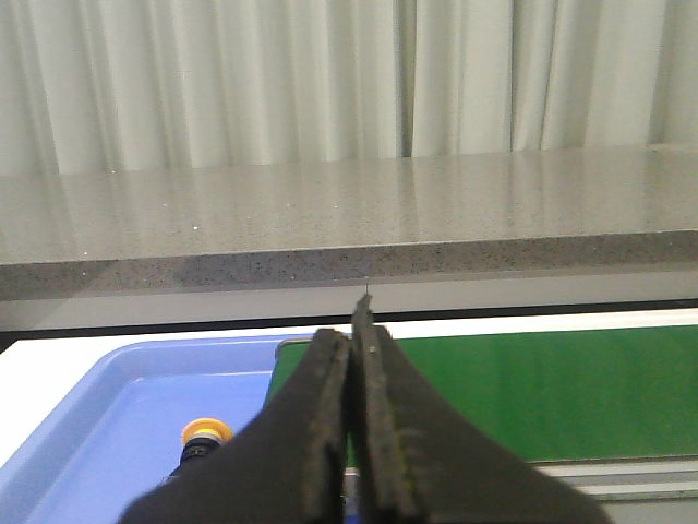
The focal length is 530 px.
Distance of the spot at (55, 128) from the lens?

120.7 centimetres

Say which is more distant from the camera: the blue tray at pixel (99, 405) or the button at pixel (204, 438).

the blue tray

Could you figure out which of the spot at (665, 464) and the spot at (215, 124) is farther away?

the spot at (215, 124)

Judging from the image, how far is the blue tray at pixel (99, 405) from the button at pixel (204, 438)?

14.9 centimetres

